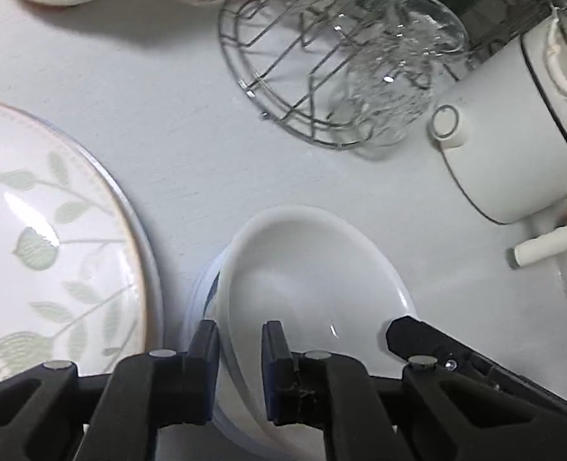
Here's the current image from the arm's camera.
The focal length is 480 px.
### Depth of point (169, 326) from the viewer, in cm? Digits only.
25.4

### Can you tell how far point (18, 253) is from the camera, in cm? Digits only.
19.7

### I'd like the distance from the camera to point (539, 356). I need it in cm. Digits only.
46.6

### Tell me the distance from the viewpoint to point (429, 250). I need it in cm. Digits only.
40.8

### From this vantage point, how far off is point (450, 73), in cm? Digits only.
57.0

### More than 15 cm between the camera and point (533, 415)? Return a boolean.
false

### If you stretched a string from point (539, 356) straight to point (18, 253), how long would it be, in cm? Digits only.
50.5

### Camera-to-point (325, 162) range, in cm? Digits only.
37.0

